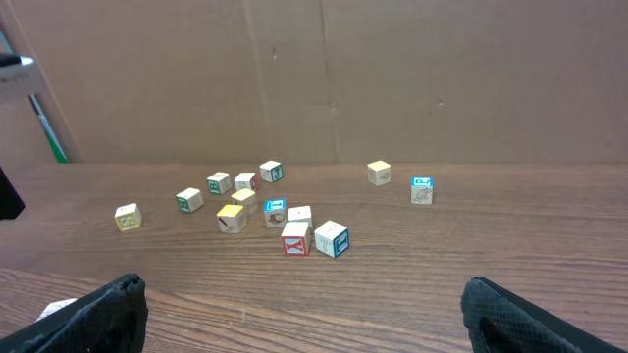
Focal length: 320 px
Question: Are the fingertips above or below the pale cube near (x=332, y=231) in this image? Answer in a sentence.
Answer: The fingertips appear below the pale cube near (x=332, y=231) in the image.

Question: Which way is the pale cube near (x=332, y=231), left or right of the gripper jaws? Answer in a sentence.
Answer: That's right.

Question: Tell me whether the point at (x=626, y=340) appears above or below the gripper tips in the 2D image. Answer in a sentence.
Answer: The point at (x=626, y=340) appears below the gripper tips in the 2D image.

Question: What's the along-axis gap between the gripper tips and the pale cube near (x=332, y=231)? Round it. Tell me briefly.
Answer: Estimated 25 centimetres.

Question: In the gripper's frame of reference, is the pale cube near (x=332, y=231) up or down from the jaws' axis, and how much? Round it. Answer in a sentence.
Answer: You'd move 15 centimetres down.

